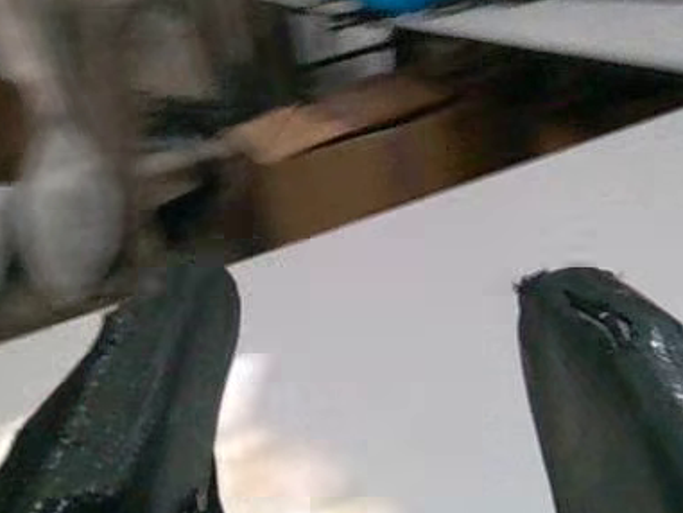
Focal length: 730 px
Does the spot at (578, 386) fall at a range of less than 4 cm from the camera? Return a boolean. False
